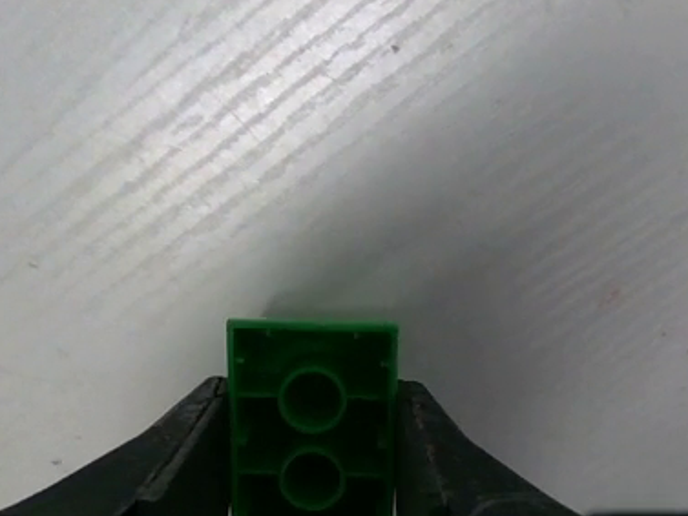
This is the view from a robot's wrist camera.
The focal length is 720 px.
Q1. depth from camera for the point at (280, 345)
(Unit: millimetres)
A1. 138mm

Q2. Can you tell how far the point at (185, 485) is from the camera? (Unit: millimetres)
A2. 95mm

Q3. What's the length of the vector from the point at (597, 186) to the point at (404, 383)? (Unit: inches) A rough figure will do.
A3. 2in

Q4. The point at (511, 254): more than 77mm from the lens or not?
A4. Yes

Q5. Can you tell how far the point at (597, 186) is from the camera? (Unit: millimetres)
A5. 147mm

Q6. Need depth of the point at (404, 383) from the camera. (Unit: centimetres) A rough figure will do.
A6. 14cm

